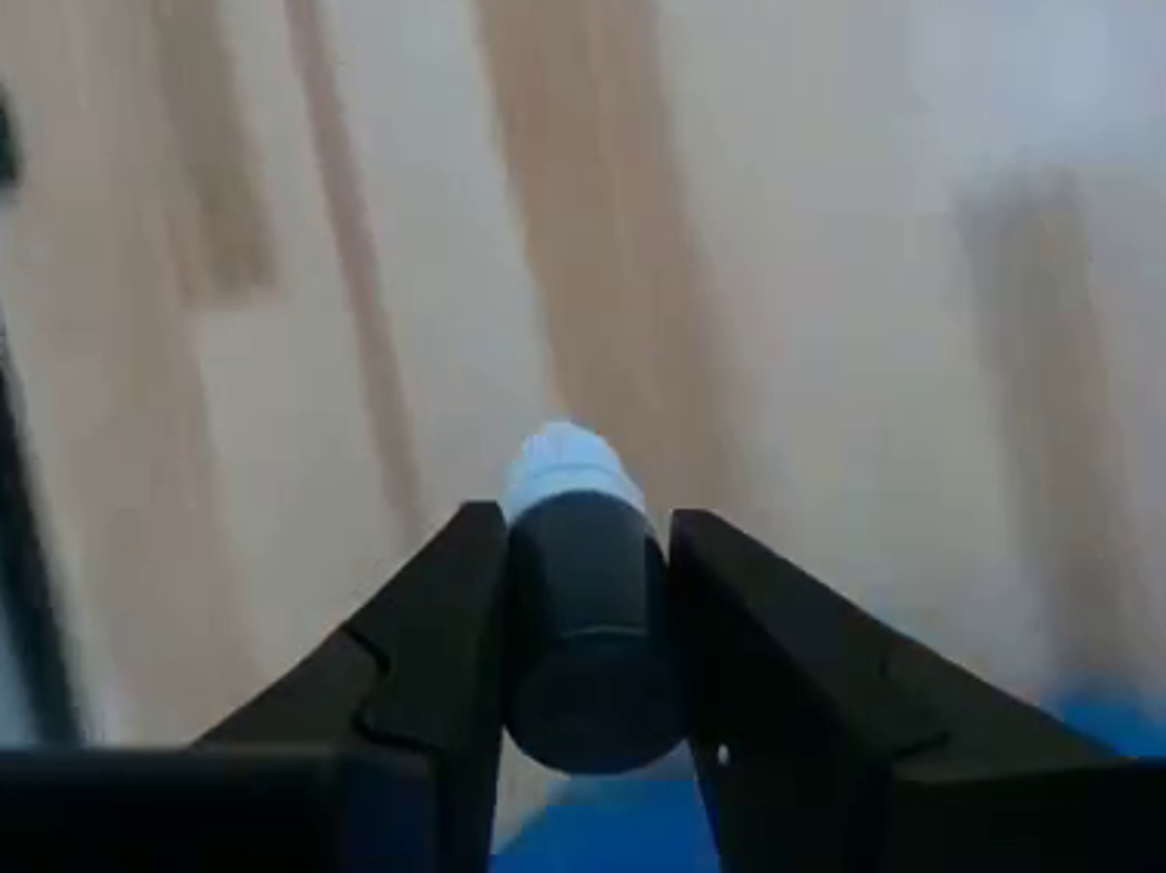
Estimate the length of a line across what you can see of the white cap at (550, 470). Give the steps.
Actual span ≈ 1.3 cm
Edges: (508, 473), (622, 465)
Span in the image = √((622 - 508)² + (473 - 465)²) = 114 px
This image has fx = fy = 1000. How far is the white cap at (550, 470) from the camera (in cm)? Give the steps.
Distance = focal length × actual span / span in the image = 1000 × 1.3 / 114 = 11.4 cm
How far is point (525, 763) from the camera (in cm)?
23.6
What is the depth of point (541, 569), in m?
0.096
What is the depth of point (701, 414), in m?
0.222
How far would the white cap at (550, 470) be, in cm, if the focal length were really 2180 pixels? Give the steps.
Distance = focal length × actual span / span in the image = 2180 × 1.3 / 114 = 24.9 cm
